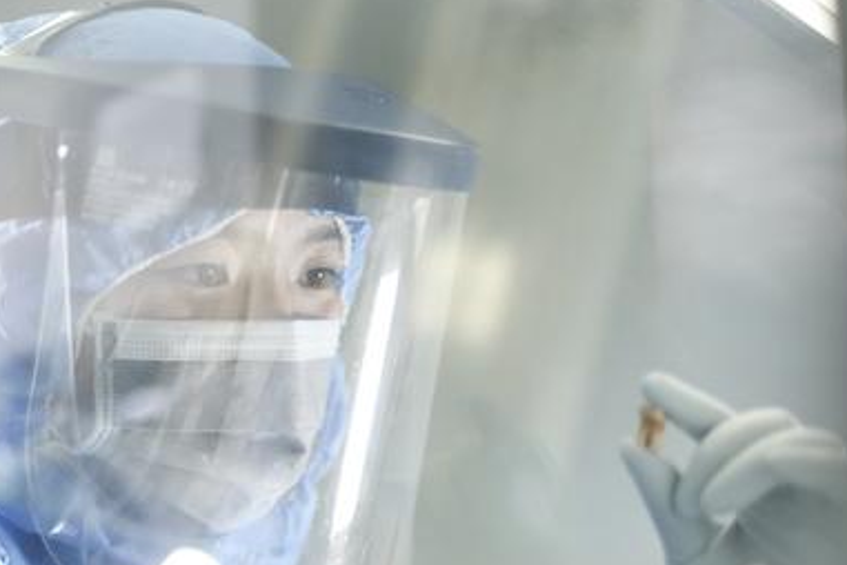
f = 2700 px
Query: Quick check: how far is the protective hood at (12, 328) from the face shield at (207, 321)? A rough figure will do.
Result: About 10 centimeters.
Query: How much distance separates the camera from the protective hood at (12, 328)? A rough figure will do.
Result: About 143 centimeters.
